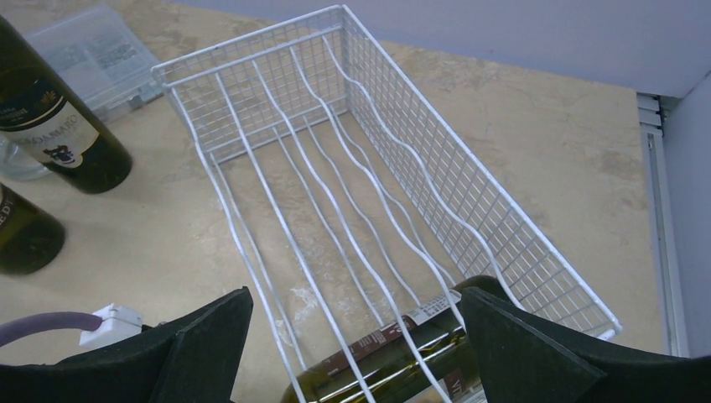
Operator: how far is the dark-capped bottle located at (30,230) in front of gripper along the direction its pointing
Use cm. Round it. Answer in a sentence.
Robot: Along where the gripper points, the separation between its tips and the dark-capped bottle located at (30,230) is 17 cm.
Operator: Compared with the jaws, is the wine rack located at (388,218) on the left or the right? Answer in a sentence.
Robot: Relative to the end effector, the wine rack located at (388,218) falls on the right.
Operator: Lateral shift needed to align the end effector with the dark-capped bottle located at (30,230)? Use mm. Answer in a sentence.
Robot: The lateral offset of the dark-capped bottle located at (30,230) from the gripper fingertips is 332 mm to the left.
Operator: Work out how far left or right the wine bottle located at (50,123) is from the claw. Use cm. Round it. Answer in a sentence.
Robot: The arm's lateral step to align the jaws with the wine bottle located at (50,123) is 30 cm to the left.
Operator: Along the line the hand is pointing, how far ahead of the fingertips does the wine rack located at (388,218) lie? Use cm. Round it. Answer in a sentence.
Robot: Along the gripper's pointing direction, the wine rack located at (388,218) lies ahead of the fingertips by 22 cm.
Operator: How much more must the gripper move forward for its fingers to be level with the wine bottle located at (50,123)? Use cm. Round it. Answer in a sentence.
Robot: Counting only the direction the gripper points, the wine bottle located at (50,123) is ahead of the jaw tips by 23 cm.
